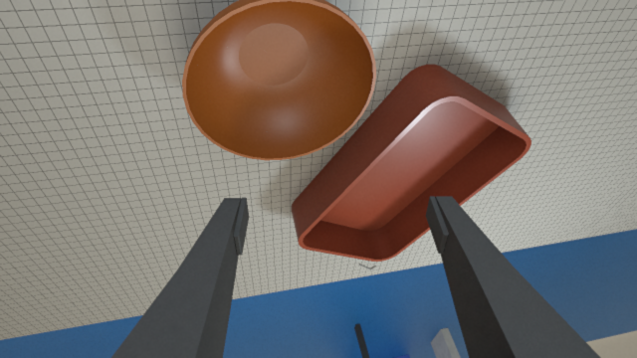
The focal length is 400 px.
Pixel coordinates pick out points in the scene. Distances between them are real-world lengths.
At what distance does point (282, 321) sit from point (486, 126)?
221.0cm

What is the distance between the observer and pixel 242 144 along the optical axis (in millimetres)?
424

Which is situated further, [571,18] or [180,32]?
[571,18]

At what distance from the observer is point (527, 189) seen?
2.364 ft

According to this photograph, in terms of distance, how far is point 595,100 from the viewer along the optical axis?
57.6 centimetres

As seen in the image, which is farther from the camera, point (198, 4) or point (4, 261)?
point (4, 261)

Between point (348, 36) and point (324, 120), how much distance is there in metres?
0.097

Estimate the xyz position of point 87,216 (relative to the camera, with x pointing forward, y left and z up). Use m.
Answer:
(0.532, 0.305, -0.049)

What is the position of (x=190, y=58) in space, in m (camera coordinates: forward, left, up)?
(0.325, 0.103, 0.097)

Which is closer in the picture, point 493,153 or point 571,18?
point 571,18

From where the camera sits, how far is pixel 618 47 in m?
0.507

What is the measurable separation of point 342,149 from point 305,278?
1.181 feet

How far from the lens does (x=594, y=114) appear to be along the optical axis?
600 mm

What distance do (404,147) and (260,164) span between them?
7.85 inches

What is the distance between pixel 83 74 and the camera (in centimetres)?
38.4

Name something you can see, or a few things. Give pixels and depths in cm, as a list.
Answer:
- bowl (278, 78): 42.9 cm
- bin (410, 169): 60.0 cm

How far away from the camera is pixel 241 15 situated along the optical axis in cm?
36.1

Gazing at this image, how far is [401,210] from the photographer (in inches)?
26.71
